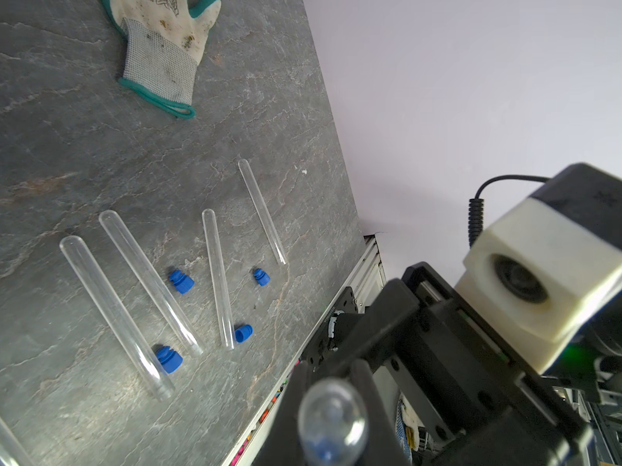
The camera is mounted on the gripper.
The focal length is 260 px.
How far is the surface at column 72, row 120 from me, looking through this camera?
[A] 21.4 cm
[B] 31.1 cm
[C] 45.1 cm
A

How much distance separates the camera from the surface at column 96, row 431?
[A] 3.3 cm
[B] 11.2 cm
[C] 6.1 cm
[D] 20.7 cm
D

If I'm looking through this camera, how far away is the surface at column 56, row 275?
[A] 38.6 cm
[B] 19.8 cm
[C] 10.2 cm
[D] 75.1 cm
B

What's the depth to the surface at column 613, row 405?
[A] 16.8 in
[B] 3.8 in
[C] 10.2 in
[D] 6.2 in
D

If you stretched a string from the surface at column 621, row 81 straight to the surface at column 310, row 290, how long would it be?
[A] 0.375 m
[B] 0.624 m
B

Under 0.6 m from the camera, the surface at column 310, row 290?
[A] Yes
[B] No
A

